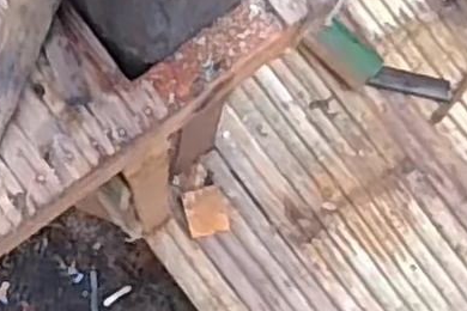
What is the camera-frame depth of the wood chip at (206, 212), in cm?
101.2
